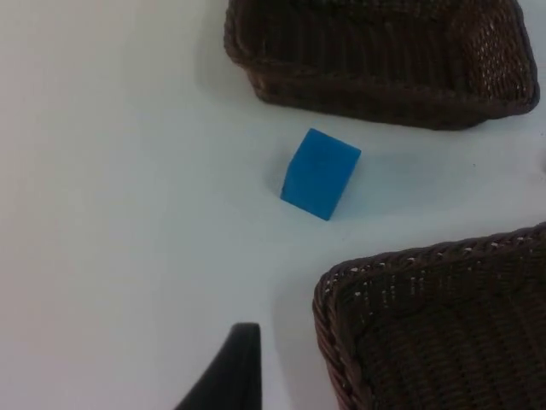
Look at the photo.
For pixel (189,348) and pixel (113,171), whose distance to the camera is larger?
=> Pixel (113,171)
Which has more distance from the camera: pixel (80,287) or pixel (288,118)?
=> Pixel (288,118)
Guess how far the blue cube at (320,173) is from the lens.
=> Approximately 0.426 m
Estimate how far from the lens pixel (384,121) is.
=> Approximately 0.522 m
Distance of pixel (490,337) from the lens?
=> Approximately 0.417 m
Check whether the distance from the camera to pixel (231,38) exceeds 0.2 m. Yes or no?
=> Yes
How far is pixel (113,171) away from pixel (288,118)?
=> Approximately 0.174 m
